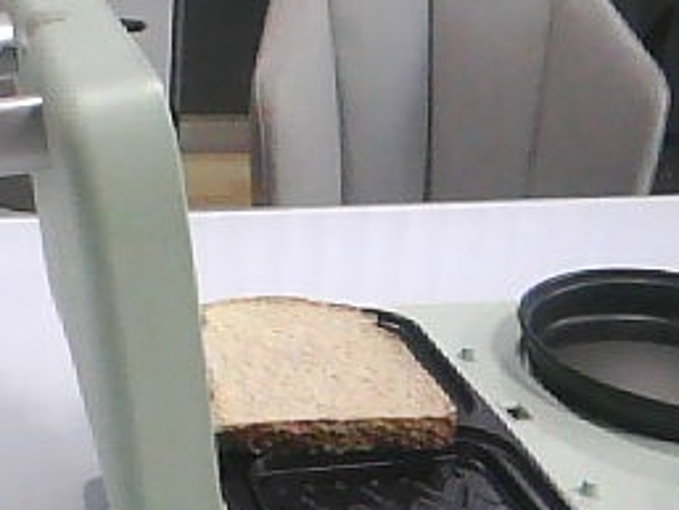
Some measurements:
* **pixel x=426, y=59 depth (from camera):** 150 cm
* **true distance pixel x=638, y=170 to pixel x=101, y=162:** 118 cm
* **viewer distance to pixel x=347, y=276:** 88 cm
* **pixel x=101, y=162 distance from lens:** 35 cm
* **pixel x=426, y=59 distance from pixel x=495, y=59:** 8 cm
